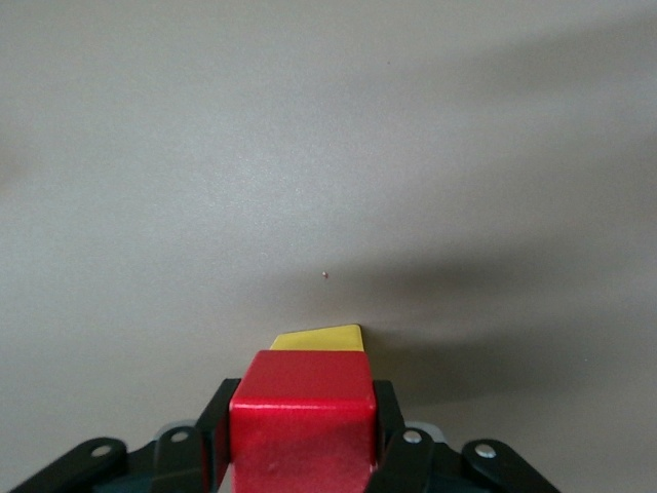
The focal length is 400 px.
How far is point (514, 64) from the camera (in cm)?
22.1
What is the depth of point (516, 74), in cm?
22.1
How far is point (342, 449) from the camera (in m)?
0.129
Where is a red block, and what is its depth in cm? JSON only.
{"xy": [302, 421], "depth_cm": 12.8}
